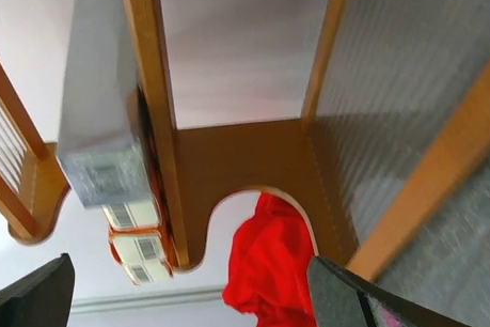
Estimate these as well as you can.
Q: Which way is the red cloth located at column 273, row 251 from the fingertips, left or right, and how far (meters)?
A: Close to 0.096 m right.
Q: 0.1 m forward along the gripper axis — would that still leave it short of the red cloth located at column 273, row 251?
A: Yes
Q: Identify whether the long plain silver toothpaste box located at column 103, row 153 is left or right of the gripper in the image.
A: Left, that's it.
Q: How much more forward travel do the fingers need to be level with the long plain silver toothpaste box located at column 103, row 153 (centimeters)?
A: 5.3 cm in the pointing direction.
